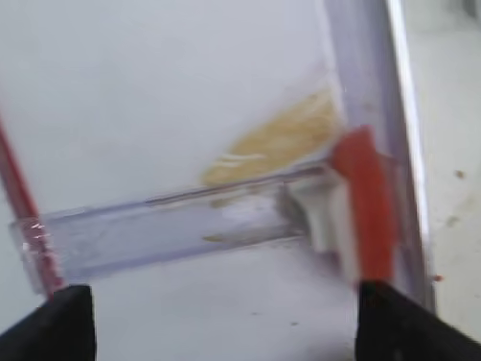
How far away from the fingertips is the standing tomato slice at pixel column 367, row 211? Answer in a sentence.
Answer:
The standing tomato slice at pixel column 367, row 211 sits 8.4 centimeters from the gripper's fingertips.
